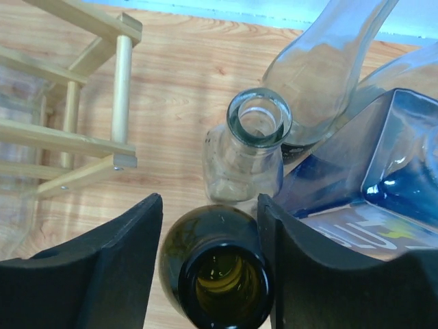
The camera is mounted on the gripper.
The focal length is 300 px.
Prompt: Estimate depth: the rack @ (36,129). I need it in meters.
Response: 0.179 meters

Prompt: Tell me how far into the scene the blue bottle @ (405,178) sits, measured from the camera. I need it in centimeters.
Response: 10.6 centimeters

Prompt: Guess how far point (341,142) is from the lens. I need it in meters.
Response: 0.163 meters

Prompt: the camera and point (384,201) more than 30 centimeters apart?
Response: no

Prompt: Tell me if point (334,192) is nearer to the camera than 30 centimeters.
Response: yes

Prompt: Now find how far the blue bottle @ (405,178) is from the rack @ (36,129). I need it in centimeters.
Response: 19.5 centimeters

